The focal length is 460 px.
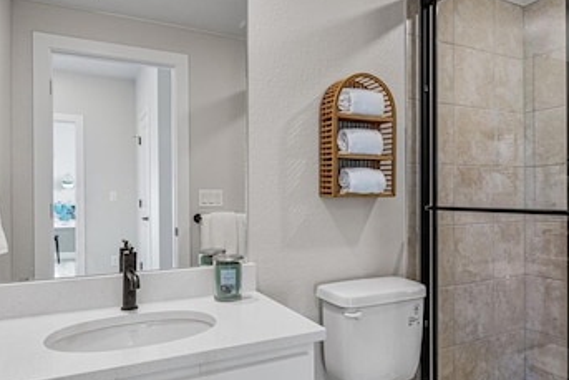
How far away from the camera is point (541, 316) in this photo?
1.88 meters

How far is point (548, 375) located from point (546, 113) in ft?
3.68

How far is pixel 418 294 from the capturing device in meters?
1.79

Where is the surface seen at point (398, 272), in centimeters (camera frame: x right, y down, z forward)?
(54, 39, 207)

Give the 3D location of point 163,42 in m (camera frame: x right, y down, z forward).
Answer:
(-0.41, -0.51, 1.65)

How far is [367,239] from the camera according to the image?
2.00m

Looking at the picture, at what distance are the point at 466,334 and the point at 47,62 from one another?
199cm

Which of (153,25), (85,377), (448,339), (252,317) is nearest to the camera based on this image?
(85,377)

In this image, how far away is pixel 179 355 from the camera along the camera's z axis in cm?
105

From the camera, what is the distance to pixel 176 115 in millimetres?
1661

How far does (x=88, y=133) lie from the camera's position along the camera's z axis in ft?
5.07

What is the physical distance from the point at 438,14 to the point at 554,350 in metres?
1.58

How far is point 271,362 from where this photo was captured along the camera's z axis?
1.16 metres

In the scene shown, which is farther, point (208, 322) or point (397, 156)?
point (397, 156)

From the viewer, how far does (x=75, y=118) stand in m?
1.53

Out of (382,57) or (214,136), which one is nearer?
(214,136)

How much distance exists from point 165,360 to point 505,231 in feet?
5.15

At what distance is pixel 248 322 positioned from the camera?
51.5 inches

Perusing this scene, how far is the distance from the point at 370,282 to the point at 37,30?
1.46 meters

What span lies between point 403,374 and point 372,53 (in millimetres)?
1375

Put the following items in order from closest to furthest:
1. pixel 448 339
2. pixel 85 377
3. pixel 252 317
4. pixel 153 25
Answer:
pixel 85 377
pixel 252 317
pixel 153 25
pixel 448 339

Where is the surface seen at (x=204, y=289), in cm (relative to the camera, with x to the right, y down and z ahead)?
(-28, 36, 166)
